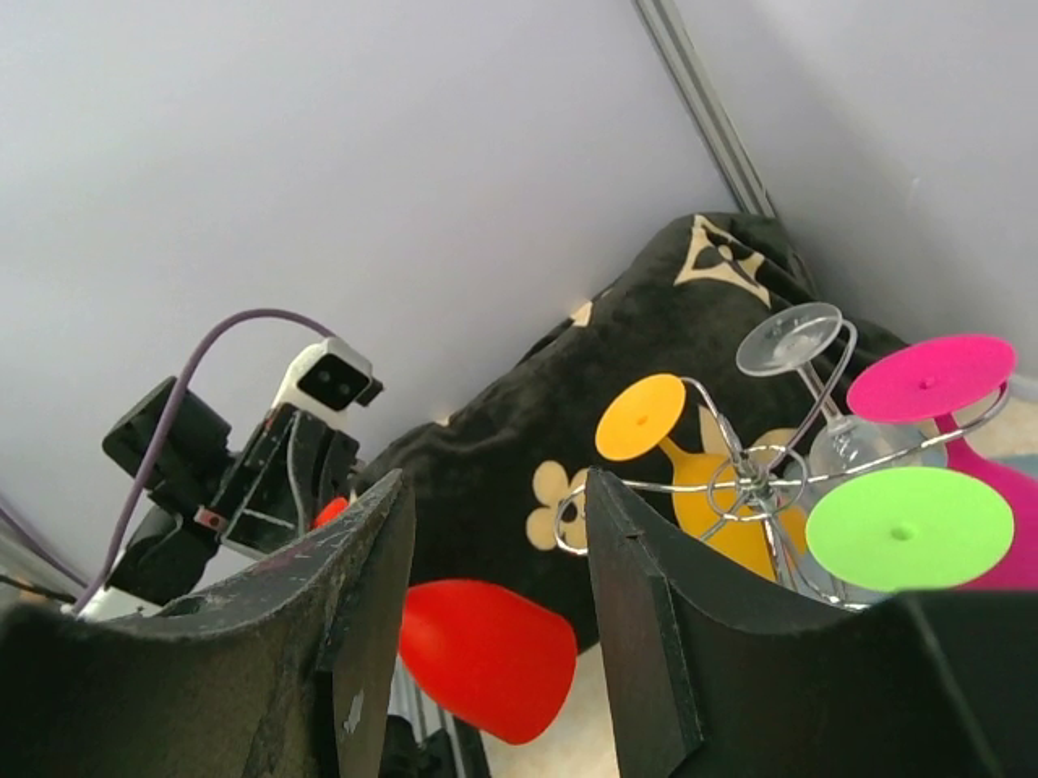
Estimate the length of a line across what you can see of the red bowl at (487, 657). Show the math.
True size ≈ 7.6 cm
Edges: (453, 714), (513, 592)
Size in pixels = √((513 − 453)² + (714 − 592)²) = 136 px
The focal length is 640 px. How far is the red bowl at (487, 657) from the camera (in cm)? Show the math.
Depth = focal length × true size / size in pixels = 640 × 7.6 / 136 = 35.8 cm
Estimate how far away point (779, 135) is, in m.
0.742
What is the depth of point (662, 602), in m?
0.079
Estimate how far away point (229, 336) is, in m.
0.764
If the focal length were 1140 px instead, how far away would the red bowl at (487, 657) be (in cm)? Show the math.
Depth = focal length × true size / size in pixels = 1140 × 7.6 / 136 = 63.7 cm
